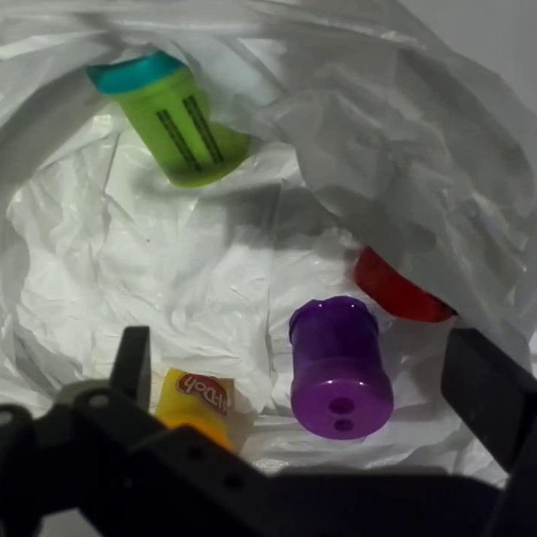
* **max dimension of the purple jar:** 0.069 m.
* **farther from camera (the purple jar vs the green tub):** The purple jar.
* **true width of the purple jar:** 0.041 m.
